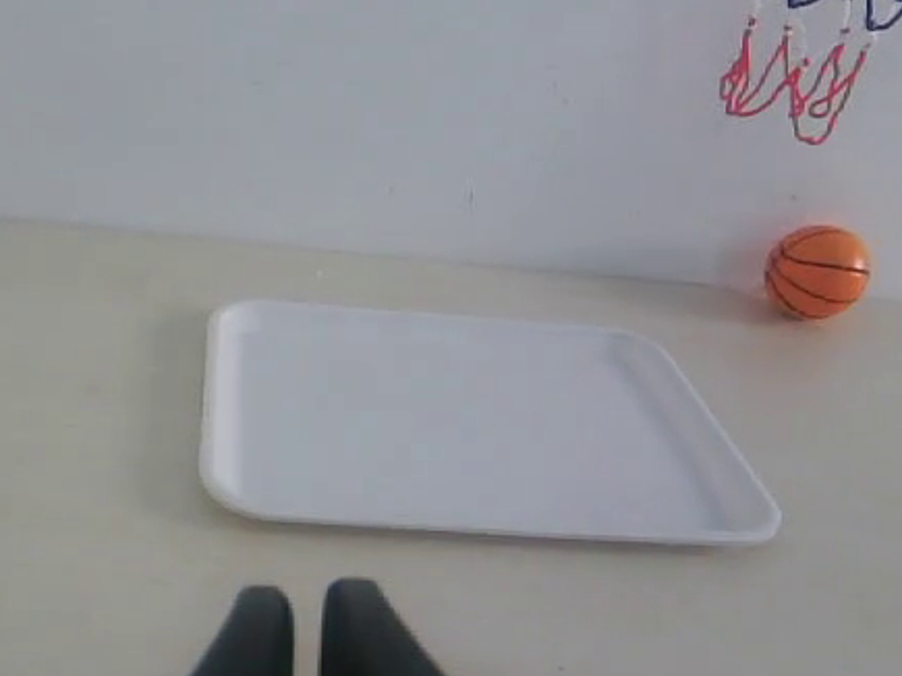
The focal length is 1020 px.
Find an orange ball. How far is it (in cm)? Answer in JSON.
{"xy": [820, 268], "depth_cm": 65.0}
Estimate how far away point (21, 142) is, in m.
0.64
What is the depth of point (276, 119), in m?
0.63
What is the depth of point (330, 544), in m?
0.42
